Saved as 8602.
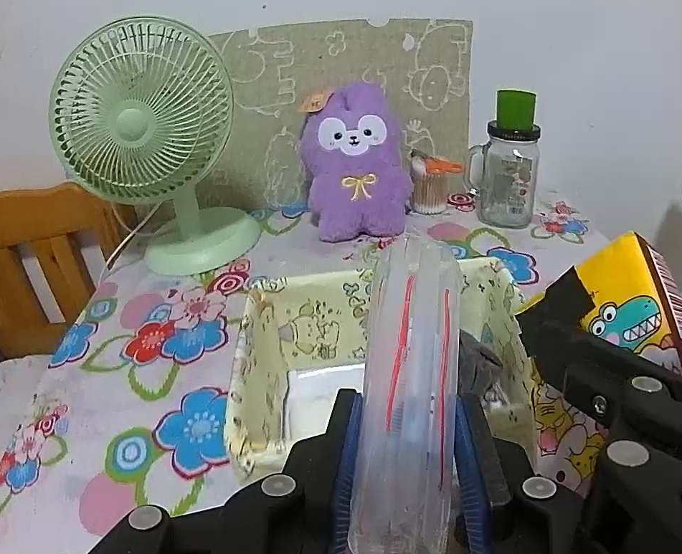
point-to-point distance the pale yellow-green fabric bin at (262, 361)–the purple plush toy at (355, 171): 328 mm
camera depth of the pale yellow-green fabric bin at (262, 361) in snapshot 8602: 297 mm
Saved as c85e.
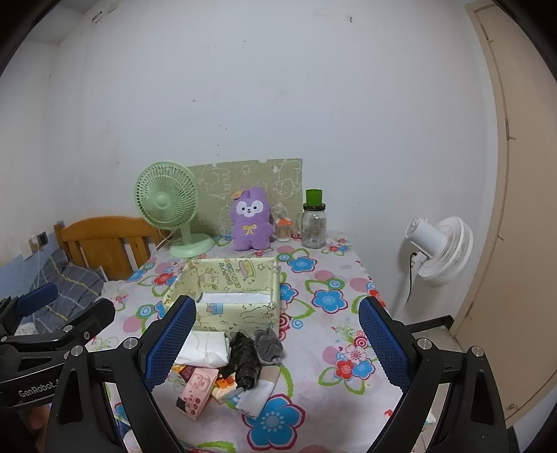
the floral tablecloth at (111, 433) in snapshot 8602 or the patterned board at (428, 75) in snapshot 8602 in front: The floral tablecloth
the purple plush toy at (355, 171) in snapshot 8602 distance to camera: 553 mm
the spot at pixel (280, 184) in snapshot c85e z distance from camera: 762 mm
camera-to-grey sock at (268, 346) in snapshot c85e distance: 288 mm
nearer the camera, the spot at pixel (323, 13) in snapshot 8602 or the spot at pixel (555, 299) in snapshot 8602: The spot at pixel (555, 299) in snapshot 8602
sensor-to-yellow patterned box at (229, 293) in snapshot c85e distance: 472 mm
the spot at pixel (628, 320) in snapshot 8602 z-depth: 95 mm
